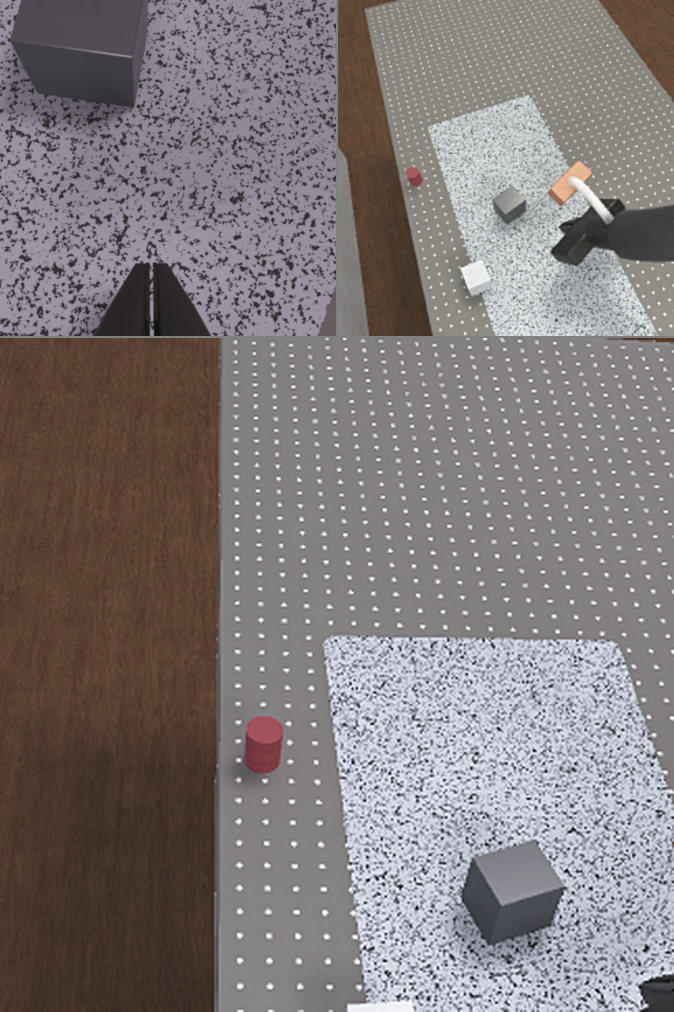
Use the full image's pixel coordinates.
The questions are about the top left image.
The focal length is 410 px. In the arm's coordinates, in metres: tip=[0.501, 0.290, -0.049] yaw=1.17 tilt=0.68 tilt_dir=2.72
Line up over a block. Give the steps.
Block: at (83, 47)
Spot straight below the gripper: (150, 277)
Offset right in the image ≈ -0.028 m
Offset up in the image ≈ 0.088 m
Image right, in the arm's axes = (cos(yaw), sin(yaw)) = (cos(1.17), sin(1.17)) = (0.390, 0.921)
Image up, in the arm's axes = (-sin(yaw), cos(yaw)) = (-0.921, 0.390)
Move = offset right * image right + offset up * image up = -0.028 * (0.390, 0.921) + 0.088 * (-0.921, 0.390) = (-0.092, 0.009) m
Target = tip + move = (0.501, 0.290) + (-0.092, 0.009) = (0.409, 0.299) m
Length of the move = sqrt((-0.092)^2 + 0.009^2) = 0.092 m
Lined up already (within 0.02 m)? 0.092 >= 0.02, so no
